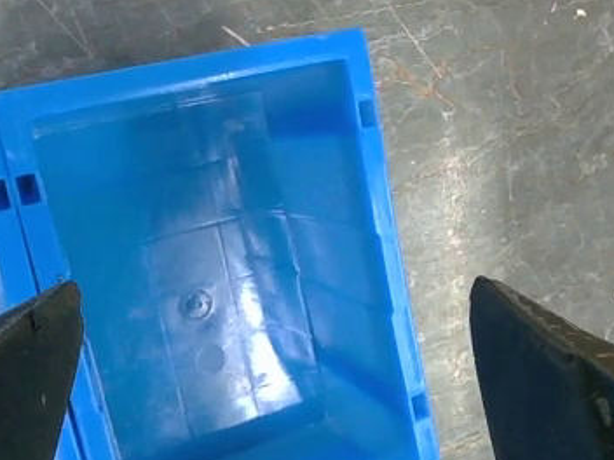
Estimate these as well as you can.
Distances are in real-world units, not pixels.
- Could you work out the distance between point [356, 396] and point [180, 309]?
- 10.8 cm
- Looking at this photo, what's the depth of the bin at pixel [389, 223]?
- 30.2 cm
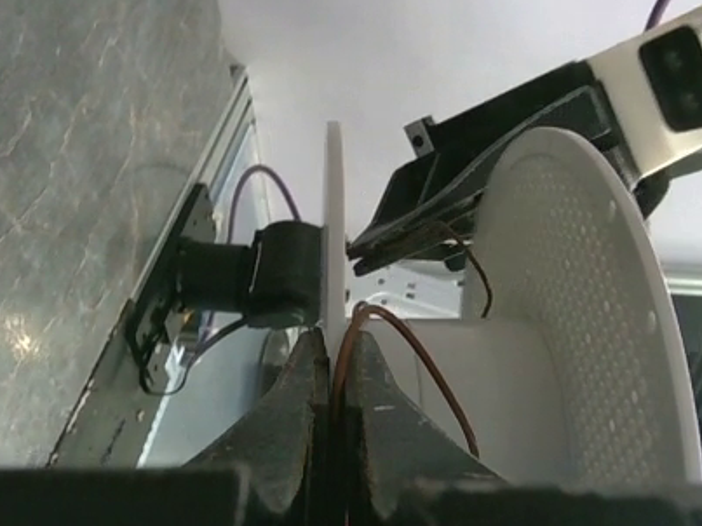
- Could you work out the distance between point [624, 255] and point [277, 157]?
- 76.9 cm
- Looking at this photo, what's the depth of point [586, 145]?
- 16.5 cm
